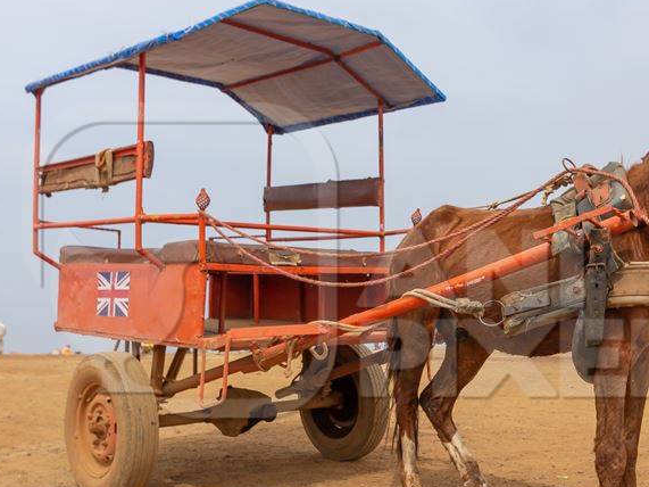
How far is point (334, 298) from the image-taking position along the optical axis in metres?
6.36

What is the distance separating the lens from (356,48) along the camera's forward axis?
6113 millimetres

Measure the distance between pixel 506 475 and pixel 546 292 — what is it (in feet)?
8.54

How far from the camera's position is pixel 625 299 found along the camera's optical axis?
3738mm

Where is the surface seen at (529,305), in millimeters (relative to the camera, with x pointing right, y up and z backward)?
(1130, -342, -4262)

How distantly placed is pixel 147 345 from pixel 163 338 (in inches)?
26.1

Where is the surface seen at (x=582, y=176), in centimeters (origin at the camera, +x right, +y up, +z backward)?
(138, 36, -413)

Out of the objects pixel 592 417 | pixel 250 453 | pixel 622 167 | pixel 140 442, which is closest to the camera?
pixel 622 167

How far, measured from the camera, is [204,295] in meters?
5.22

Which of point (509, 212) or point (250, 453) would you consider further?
point (250, 453)

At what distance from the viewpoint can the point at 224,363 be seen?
197 inches

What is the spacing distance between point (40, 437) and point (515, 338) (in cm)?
588

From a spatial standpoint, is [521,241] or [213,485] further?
[213,485]

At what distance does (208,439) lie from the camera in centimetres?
819

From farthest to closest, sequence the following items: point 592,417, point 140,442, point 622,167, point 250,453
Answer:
point 592,417 > point 250,453 > point 140,442 > point 622,167

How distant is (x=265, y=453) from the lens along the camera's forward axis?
7433mm

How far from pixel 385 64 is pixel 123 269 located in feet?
8.41

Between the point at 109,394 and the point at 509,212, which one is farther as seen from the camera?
the point at 109,394

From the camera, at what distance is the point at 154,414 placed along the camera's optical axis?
5.37 metres

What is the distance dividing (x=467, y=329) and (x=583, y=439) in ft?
10.8

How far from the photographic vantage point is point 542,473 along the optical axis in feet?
20.4

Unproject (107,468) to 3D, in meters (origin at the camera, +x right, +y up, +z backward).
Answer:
(-1.52, -1.58, -5.66)

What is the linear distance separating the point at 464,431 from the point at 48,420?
16.6ft
